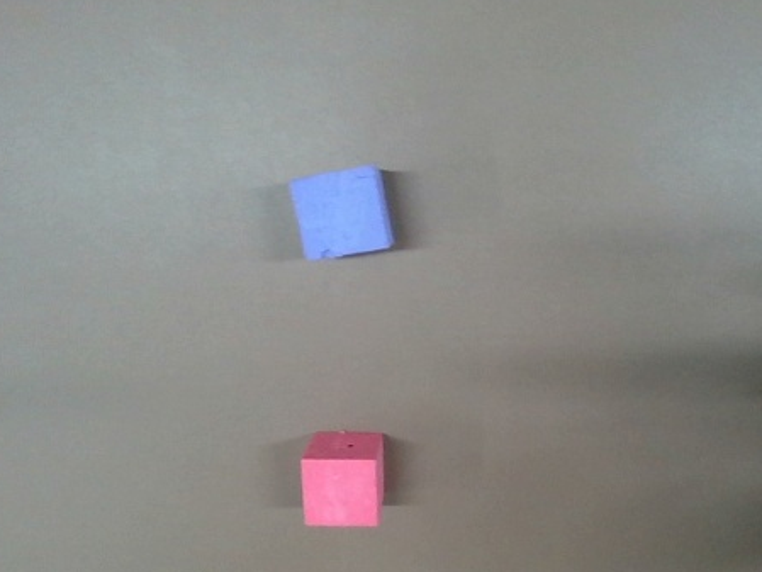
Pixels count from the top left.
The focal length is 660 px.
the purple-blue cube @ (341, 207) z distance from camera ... 473mm
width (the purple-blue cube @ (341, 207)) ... 63mm
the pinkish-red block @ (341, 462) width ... 64mm
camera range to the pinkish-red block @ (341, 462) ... 522mm
